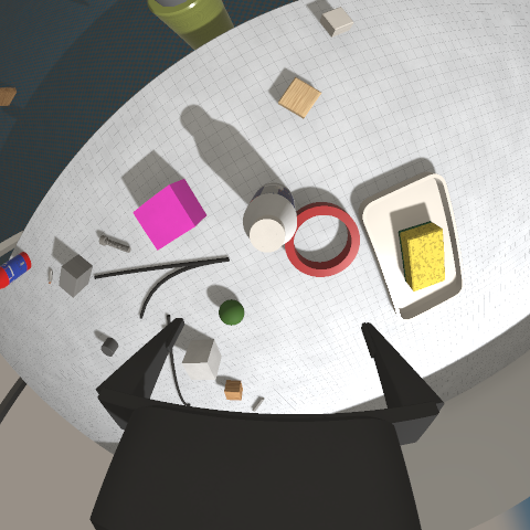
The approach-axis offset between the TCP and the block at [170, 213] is 17.7 centimeters.
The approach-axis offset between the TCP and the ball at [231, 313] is 19.5 centimeters.
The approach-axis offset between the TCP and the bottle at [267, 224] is 10.1 centimeters.
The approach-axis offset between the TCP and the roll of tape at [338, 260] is 21.9 centimeters.
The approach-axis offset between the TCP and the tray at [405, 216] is 22.9 centimeters.
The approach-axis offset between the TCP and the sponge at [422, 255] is 19.5 centimeters.
